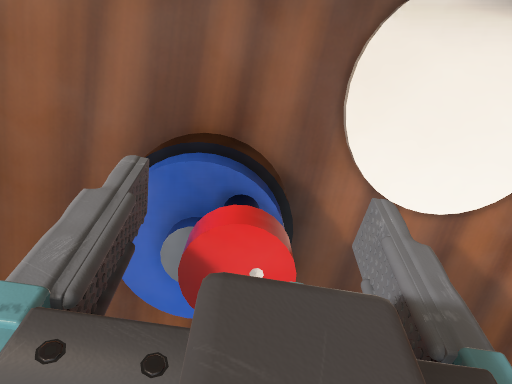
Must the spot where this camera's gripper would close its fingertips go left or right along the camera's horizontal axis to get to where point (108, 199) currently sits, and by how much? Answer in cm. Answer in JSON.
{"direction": "left", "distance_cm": 4.9}

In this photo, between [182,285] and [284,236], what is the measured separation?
0.042 metres

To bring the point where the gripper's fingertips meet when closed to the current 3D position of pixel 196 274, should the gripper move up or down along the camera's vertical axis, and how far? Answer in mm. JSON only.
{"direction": "down", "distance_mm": 25}

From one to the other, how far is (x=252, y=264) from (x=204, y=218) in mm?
27

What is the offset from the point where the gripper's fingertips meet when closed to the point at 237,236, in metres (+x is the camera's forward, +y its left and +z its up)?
(-0.031, 0.007, -0.010)

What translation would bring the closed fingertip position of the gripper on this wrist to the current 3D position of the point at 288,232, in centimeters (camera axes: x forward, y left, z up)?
(5.9, -1.9, -1.9)

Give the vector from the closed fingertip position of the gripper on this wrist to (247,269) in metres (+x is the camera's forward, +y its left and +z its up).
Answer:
(-0.026, 0.004, -0.023)

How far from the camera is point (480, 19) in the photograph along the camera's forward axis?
19.9 centimetres

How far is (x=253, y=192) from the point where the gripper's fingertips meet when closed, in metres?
0.031

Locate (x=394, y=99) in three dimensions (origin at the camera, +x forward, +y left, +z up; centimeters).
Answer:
(21.3, -8.2, 5.5)

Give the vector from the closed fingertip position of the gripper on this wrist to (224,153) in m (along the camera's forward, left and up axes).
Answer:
(0.042, 0.018, 0.027)

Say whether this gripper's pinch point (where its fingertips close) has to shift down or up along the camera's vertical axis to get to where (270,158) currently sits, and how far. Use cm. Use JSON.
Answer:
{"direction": "up", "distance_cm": 2.7}

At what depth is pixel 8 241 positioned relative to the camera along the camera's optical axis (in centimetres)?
24.7

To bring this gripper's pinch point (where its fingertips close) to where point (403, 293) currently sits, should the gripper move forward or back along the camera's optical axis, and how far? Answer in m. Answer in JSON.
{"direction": "back", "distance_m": 0.047}

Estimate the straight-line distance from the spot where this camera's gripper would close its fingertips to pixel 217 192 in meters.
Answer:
0.037

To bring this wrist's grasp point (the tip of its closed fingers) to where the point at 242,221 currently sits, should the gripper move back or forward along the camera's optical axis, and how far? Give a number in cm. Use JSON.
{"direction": "back", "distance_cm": 3.0}

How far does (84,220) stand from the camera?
106mm

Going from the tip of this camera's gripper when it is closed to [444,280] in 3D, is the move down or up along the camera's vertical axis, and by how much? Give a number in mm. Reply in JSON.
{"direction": "down", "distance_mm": 23}

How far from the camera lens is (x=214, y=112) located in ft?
0.722

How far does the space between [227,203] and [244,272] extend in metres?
0.058
